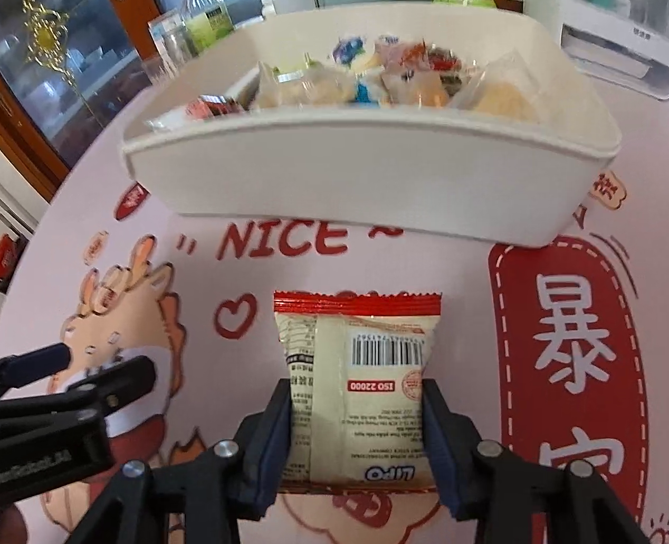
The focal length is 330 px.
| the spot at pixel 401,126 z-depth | 120 mm |
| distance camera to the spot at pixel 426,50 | 223 mm |
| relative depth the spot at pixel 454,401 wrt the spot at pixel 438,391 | 37 mm |
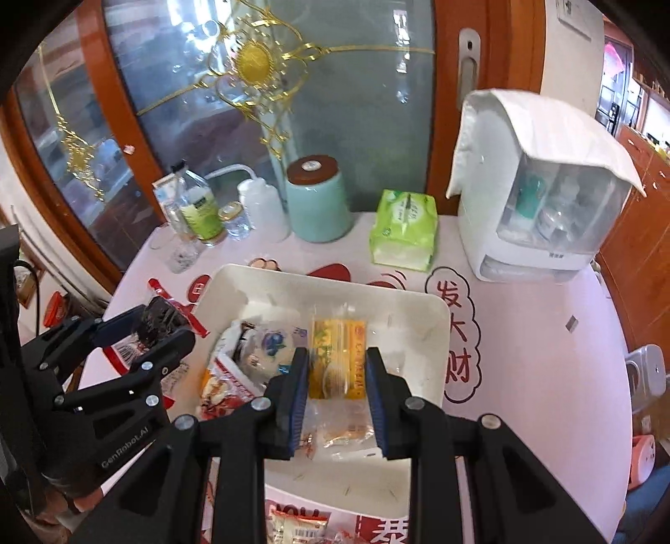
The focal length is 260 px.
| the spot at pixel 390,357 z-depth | 327 mm |
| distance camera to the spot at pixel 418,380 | 303 mm |
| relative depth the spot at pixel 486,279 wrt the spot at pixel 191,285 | -74 mm |
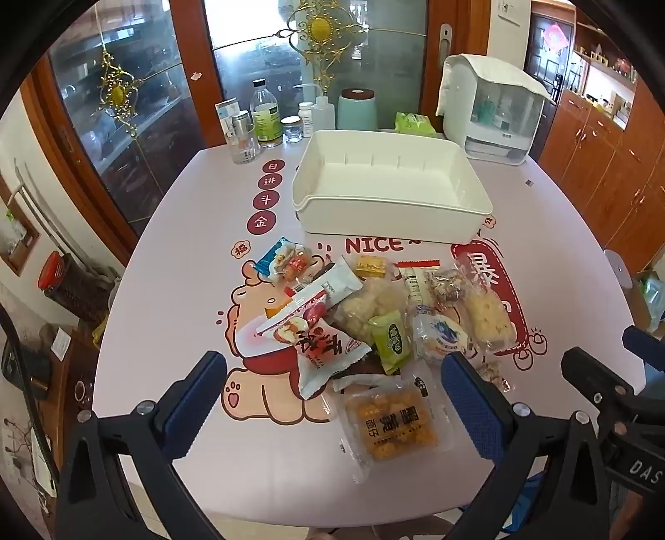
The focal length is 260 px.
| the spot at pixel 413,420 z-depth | 219 mm |
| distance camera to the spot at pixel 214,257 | 407 mm |
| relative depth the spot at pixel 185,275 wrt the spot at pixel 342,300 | 71 mm |
